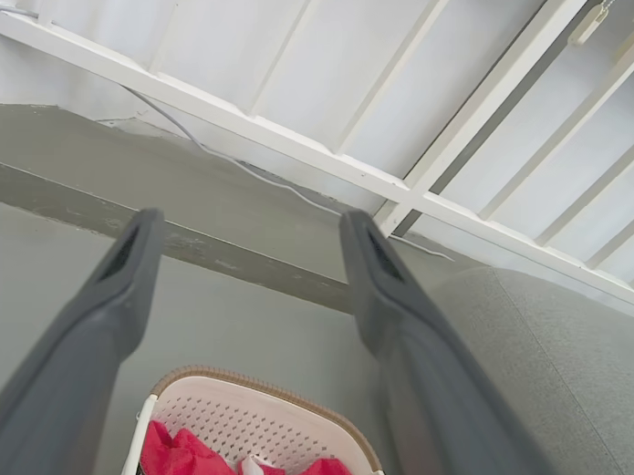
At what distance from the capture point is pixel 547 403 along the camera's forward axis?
554mm

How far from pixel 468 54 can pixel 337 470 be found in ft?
3.029

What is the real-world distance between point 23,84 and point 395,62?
0.687 meters

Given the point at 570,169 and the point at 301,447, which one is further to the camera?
the point at 570,169

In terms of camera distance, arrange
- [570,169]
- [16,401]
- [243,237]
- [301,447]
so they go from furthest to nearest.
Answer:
1. [570,169]
2. [243,237]
3. [301,447]
4. [16,401]

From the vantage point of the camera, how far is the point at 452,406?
69 millimetres

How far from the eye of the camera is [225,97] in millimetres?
1018

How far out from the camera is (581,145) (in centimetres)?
112.4

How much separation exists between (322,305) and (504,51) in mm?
723

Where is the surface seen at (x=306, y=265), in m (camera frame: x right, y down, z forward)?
(-0.023, 0.055, 0.893)

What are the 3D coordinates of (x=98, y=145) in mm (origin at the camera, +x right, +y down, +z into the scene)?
(-421, -178, 802)

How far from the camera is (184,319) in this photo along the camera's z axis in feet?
2.341

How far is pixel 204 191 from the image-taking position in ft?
2.916

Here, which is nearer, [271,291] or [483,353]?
[483,353]

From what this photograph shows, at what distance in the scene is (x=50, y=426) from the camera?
58 mm

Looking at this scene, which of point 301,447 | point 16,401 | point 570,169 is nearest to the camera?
point 16,401

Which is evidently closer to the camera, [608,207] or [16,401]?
[16,401]

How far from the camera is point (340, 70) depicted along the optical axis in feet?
3.405

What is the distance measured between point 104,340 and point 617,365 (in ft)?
2.219

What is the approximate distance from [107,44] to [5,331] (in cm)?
57.9

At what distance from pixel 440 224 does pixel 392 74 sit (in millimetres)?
572

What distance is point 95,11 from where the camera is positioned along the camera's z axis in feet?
2.419

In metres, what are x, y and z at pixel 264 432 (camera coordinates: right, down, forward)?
(-0.067, 0.242, 0.571)
